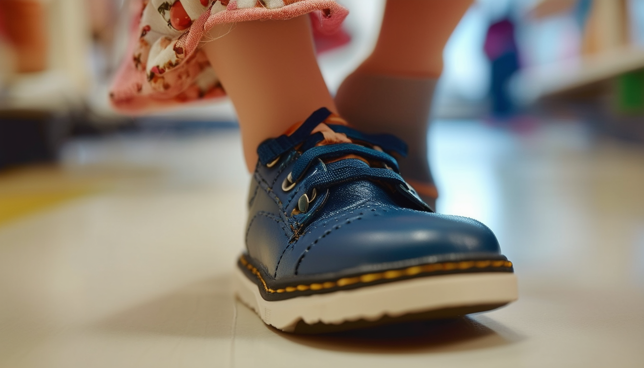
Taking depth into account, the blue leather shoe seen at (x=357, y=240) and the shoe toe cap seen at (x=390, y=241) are 0.012 metres apart.
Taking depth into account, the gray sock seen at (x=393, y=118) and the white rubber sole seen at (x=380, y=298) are 0.145 metres apart.
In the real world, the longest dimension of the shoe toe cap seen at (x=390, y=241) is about 0.063 metres.
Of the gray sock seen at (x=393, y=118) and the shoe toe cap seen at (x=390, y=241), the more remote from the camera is the gray sock.
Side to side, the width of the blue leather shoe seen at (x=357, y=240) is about 0.068 metres.
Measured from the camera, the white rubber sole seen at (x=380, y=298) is 0.267 metres away.
